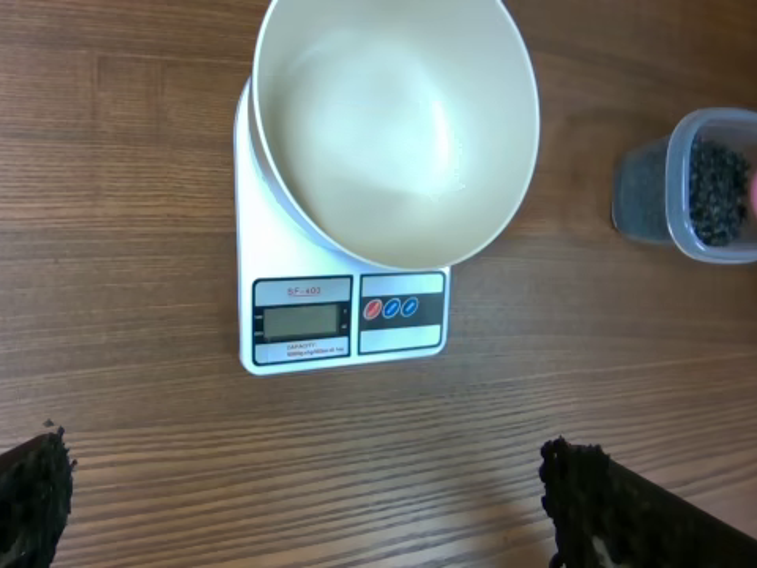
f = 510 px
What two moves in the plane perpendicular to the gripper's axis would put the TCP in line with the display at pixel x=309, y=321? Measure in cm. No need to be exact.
In the end effector's frame, pointing the fingers straight at the display at pixel x=309, y=321 calls for a shift of 1 cm to the left and 9 cm down.
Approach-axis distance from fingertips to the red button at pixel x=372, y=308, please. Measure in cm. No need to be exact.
That'd be 23 cm.
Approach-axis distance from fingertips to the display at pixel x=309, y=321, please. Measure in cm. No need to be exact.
That'd be 22 cm.
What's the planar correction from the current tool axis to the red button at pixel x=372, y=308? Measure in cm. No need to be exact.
You'd move 4 cm to the right and 9 cm down.
